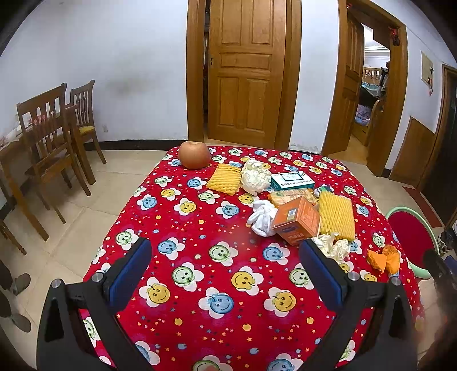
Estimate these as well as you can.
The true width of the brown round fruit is 7.4 centimeters.
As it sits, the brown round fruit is 5.3 centimeters tall.
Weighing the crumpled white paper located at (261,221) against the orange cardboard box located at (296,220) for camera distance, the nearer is the orange cardboard box.
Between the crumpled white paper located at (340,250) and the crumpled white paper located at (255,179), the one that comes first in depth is the crumpled white paper located at (340,250).
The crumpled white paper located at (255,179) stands 4.7 centimeters high.
